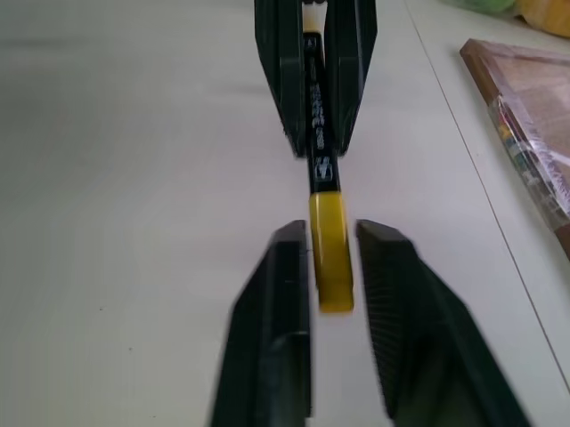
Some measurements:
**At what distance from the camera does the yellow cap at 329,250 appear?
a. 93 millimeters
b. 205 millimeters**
a. 93 millimeters

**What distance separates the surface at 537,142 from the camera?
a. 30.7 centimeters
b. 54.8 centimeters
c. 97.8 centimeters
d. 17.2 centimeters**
a. 30.7 centimeters

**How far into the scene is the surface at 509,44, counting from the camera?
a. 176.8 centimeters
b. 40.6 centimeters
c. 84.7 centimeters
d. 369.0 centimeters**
b. 40.6 centimeters

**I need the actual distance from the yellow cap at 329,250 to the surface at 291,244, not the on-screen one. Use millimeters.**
17 millimeters

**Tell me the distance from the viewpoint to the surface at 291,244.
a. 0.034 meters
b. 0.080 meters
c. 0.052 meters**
b. 0.080 meters

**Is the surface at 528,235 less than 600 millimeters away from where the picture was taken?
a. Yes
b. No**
a. Yes

